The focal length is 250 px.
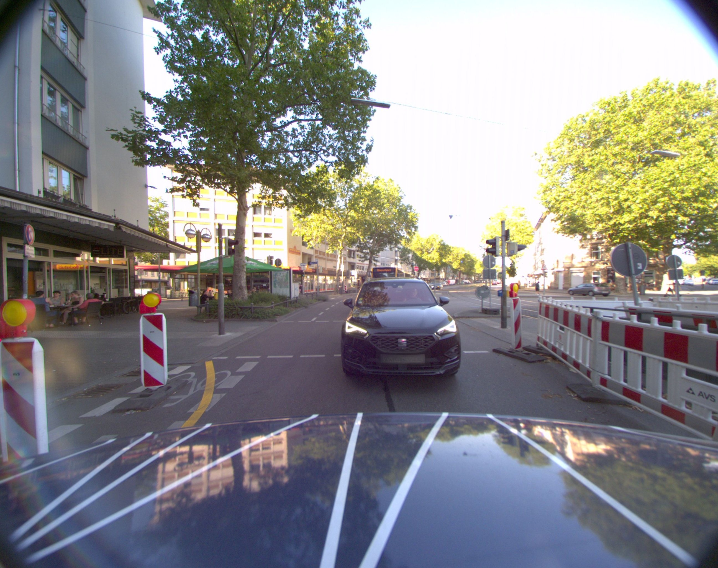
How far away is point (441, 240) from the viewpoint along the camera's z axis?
76.5 m

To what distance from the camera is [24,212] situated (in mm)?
6205

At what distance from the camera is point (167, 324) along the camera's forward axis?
1031 centimetres

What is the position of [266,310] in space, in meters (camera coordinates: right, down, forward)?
(-3.87, 0.96, 10.35)

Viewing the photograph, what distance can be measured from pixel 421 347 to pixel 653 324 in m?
3.37

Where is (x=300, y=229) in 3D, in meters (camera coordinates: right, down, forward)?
(-7.06, -6.78, 29.76)

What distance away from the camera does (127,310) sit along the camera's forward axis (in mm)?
12642

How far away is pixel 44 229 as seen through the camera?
334 inches

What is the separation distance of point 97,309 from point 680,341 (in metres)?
14.3

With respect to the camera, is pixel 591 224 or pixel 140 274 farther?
pixel 591 224

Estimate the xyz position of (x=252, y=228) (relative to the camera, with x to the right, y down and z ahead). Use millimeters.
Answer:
(-13213, -7186, 30903)

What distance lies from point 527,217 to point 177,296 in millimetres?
64432

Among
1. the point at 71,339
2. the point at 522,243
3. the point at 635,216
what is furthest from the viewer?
the point at 522,243

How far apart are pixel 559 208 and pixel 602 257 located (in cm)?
1739

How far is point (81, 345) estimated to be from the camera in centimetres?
690

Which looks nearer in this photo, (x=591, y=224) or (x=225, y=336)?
(x=225, y=336)

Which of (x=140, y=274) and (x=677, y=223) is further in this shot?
(x=677, y=223)

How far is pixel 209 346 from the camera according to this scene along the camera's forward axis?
22.5 ft

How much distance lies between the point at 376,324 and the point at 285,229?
3087 cm

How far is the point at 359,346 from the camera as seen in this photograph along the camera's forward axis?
11.7ft

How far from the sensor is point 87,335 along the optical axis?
813 cm

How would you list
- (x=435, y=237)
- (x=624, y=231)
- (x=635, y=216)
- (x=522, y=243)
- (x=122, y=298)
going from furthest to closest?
(x=435, y=237) > (x=522, y=243) > (x=624, y=231) > (x=635, y=216) > (x=122, y=298)

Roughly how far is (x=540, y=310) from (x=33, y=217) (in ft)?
40.0
